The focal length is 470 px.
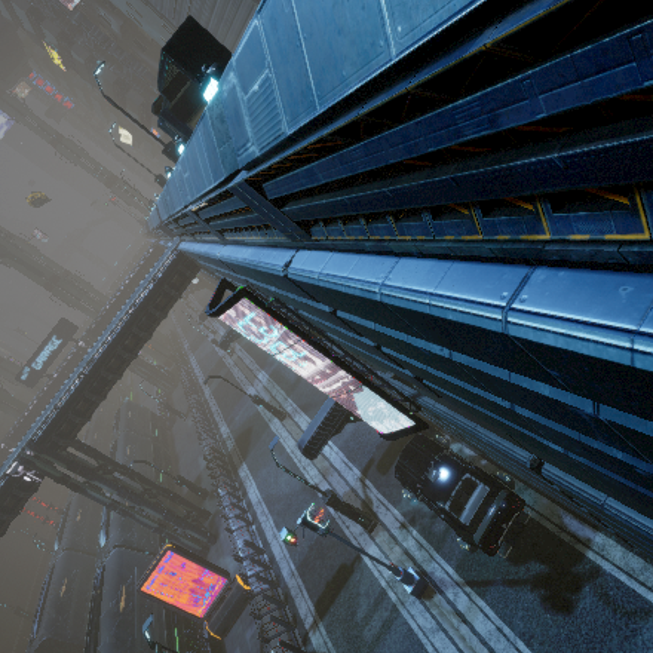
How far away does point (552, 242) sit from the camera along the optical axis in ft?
8.55

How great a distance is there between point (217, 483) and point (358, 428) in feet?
39.4

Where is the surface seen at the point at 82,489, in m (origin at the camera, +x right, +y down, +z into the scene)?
(-12.97, 8.51, 24.86)

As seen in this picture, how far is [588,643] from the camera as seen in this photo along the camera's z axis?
12.6 m

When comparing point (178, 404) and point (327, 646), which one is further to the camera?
point (178, 404)

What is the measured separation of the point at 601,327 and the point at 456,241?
4.09 feet

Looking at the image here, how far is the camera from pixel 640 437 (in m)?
3.11

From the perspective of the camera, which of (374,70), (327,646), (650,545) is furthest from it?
(327,646)

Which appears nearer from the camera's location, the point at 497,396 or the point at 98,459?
the point at 497,396

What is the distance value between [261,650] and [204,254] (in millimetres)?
16706

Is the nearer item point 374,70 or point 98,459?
point 374,70

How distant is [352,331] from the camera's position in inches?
303

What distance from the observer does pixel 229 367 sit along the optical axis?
45171mm

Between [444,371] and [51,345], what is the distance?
51.0 meters

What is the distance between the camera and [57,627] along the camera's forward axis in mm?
28379

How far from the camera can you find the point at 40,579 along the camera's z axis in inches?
2053

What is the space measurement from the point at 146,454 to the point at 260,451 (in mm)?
15896

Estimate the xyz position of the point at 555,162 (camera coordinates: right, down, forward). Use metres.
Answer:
(0.93, -0.68, 1.98)

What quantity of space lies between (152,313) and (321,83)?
23.3 metres

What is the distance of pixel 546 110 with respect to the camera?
1.76m

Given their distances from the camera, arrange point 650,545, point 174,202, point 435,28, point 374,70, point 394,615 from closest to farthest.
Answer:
point 435,28 < point 374,70 < point 650,545 < point 174,202 < point 394,615

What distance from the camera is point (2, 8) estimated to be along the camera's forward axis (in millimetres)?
41270

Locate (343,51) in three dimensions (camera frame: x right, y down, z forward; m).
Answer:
(0.09, -1.48, 2.44)
